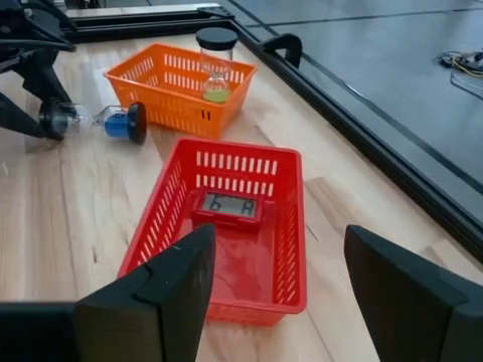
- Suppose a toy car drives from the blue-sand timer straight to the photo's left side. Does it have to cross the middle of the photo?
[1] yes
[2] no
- [2] no
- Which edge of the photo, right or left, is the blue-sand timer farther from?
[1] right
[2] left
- [1] right
